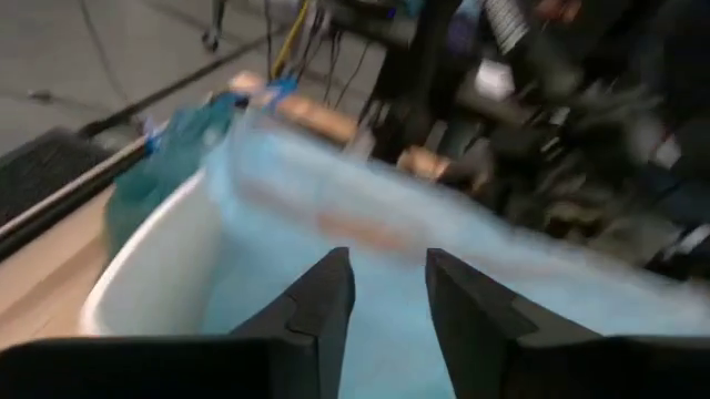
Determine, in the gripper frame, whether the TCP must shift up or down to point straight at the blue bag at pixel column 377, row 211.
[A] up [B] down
[B] down

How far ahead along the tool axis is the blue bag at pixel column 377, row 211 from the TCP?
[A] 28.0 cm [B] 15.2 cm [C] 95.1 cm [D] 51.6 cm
[B] 15.2 cm

